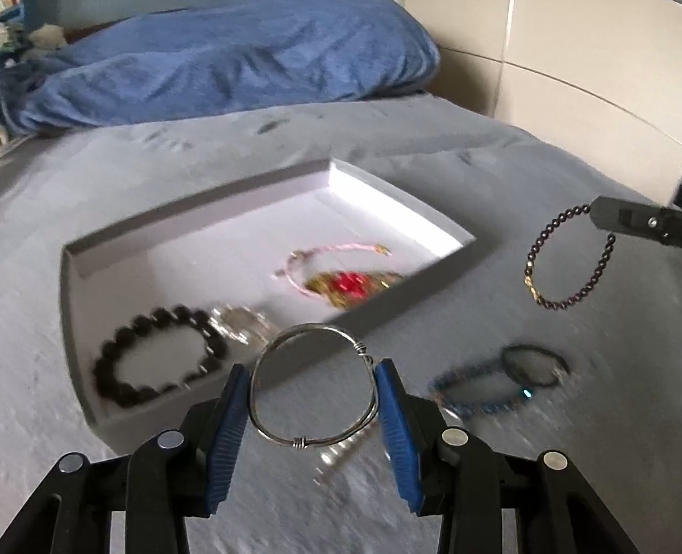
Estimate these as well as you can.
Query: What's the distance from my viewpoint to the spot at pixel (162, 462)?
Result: approx. 2.5 inches
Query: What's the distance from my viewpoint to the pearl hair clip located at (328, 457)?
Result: approx. 6.3 inches
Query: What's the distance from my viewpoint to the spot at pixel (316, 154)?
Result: approx. 19.6 inches
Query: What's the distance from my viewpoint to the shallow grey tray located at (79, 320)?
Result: approx. 7.6 inches
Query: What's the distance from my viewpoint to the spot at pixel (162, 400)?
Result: approx. 5.5 inches
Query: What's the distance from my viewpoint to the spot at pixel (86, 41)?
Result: approx. 29.0 inches
